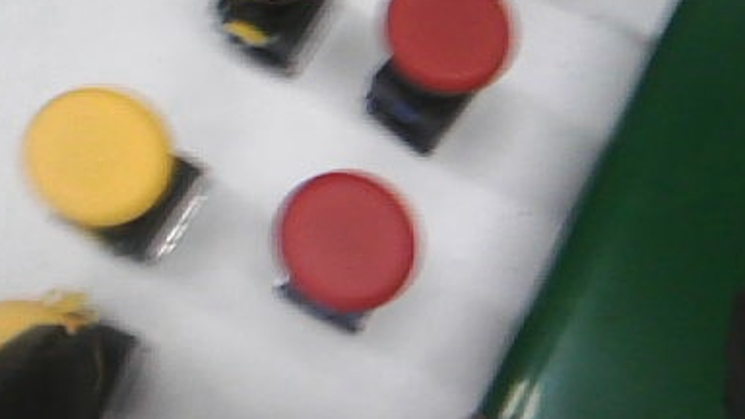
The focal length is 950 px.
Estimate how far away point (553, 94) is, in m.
0.342
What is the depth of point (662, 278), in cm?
26.0
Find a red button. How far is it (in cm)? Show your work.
Position in the image: (346, 237)
Opposite edges: (346, 171), (346, 313)
Span in the image = 313 - 171 = 142 px
Actual span ~ 3.7 cm
Depth = focal length * actual span / span in the image = 950 * 3.7 / 142 = 24.8 cm
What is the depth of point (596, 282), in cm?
25.8
